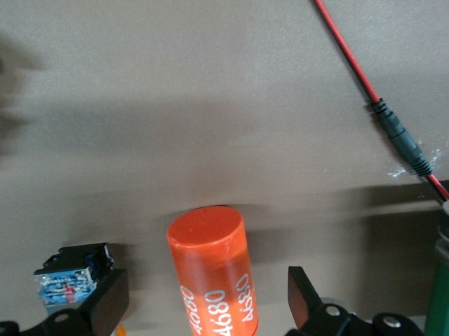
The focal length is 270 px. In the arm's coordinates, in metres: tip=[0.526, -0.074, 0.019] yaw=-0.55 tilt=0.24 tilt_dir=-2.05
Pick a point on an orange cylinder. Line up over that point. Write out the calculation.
Orange cylinder: pixel (210, 274)
Spot straight below the gripper: (209, 273)
Error right in the picture ≈ 0.002 m
Error up in the picture ≈ 0.010 m
Picture right, in the arm's axes = (cos(yaw), sin(yaw)) = (cos(-0.55), sin(-0.55)) = (0.853, -0.523)
Picture up, in the arm's axes = (-sin(yaw), cos(yaw)) = (0.523, 0.853)
Move = error right × picture right + error up × picture up = 0.002 × (0.853, -0.523) + 0.010 × (0.523, 0.853) = (0.007, 0.007) m
Target = tip + move = (0.526, -0.074) + (0.007, 0.007) = (0.533, -0.067) m
Length of the move = √(0.007² + 0.007²) = 0.010 m
Already lined up (within 0.02 m)? 0.010 < 0.02, so yes
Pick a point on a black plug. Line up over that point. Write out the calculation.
Black plug: pixel (400, 136)
Spot straight below the gripper: (209, 273)
Error right in the picture ≈ 0.118 m
Error up in the picture ≈ 0.075 m
Picture right, in the arm's axes = (cos(yaw), sin(yaw)) = (cos(-0.55), sin(-0.55)) = (0.853, -0.523)
Picture up, in the arm's axes = (-sin(yaw), cos(yaw)) = (0.523, 0.853)
Move = error right × picture right + error up × picture up = 0.118 × (0.853, -0.523) + 0.075 × (0.523, 0.853) = (0.140, 0.002) m
Target = tip + move = (0.526, -0.074) + (0.140, 0.002) = (0.666, -0.072) m
Length of the move = √(0.140² + 0.002²) = 0.140 m
Already lined up (within 0.02 m)? 0.140 ≥ 0.02, so no
